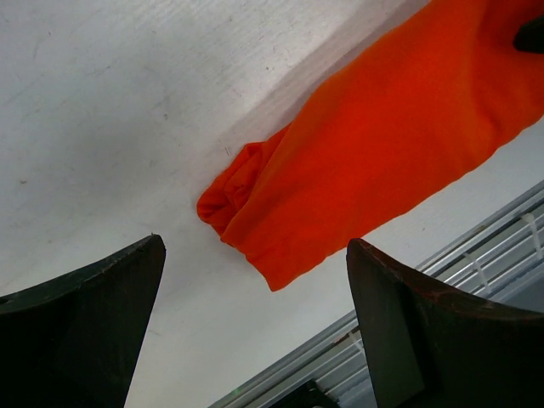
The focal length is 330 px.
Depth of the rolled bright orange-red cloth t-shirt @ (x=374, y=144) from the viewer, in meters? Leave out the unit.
0.178

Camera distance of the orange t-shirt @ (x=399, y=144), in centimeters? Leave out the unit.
18.2

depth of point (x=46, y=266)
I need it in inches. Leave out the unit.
9.0

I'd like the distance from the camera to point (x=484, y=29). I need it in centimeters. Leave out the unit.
17.3

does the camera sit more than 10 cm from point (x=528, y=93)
Yes

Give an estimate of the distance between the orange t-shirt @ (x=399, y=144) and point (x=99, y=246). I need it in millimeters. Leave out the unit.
205

